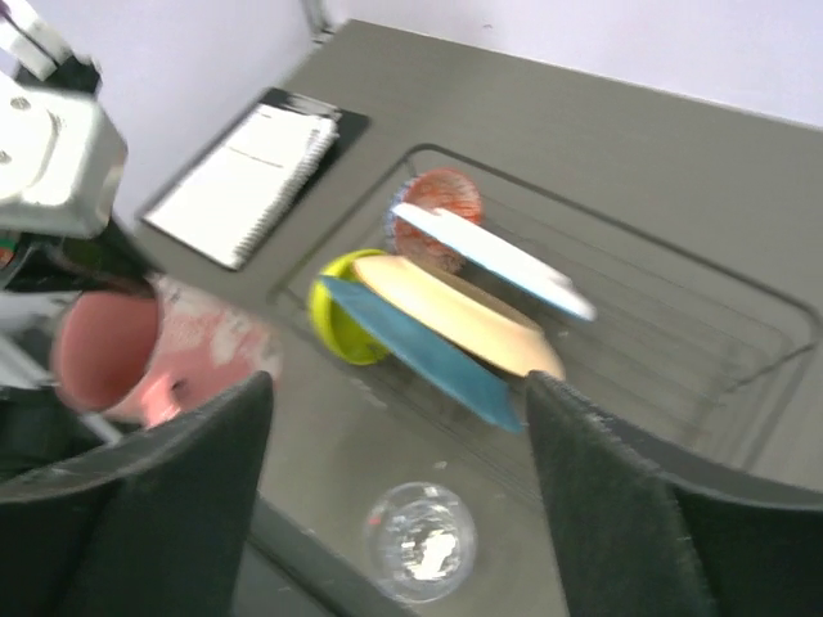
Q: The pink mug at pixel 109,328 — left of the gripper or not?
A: yes
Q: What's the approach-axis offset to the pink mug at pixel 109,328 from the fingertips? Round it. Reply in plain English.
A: The gripper's remaining advance to be level with the pink mug at pixel 109,328 is 12 cm.
